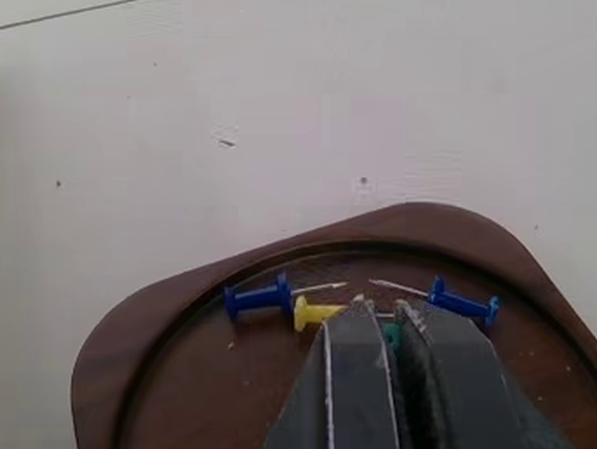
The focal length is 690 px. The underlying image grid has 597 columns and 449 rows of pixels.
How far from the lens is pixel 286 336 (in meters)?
0.137

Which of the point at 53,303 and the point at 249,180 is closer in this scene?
the point at 53,303

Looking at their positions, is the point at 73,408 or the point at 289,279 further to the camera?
the point at 289,279

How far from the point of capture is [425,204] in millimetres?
158

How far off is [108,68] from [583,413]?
163 mm

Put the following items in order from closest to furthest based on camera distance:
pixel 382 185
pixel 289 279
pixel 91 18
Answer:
pixel 289 279, pixel 382 185, pixel 91 18

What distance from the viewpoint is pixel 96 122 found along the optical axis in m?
0.195

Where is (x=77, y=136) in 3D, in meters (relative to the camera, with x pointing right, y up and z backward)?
(-0.061, 0.024, -0.191)

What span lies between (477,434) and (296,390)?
0.021 metres

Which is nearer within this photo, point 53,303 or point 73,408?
point 73,408

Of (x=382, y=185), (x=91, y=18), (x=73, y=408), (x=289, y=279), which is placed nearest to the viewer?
(x=73, y=408)

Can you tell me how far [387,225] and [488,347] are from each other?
0.078 meters

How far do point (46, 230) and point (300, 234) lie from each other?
0.062m

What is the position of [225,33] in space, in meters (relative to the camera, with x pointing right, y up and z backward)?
(-0.023, 0.059, -0.221)

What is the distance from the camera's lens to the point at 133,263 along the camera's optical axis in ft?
0.521

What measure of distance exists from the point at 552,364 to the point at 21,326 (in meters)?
0.110

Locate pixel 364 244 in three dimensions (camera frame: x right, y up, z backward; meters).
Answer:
(0.014, -0.005, -0.150)

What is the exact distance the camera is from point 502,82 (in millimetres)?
194

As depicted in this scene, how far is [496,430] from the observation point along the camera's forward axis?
64 mm

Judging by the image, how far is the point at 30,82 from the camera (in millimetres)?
210

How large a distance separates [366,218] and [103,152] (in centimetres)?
7.6

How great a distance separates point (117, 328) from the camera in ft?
0.439

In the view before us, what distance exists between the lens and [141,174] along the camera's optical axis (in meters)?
0.179
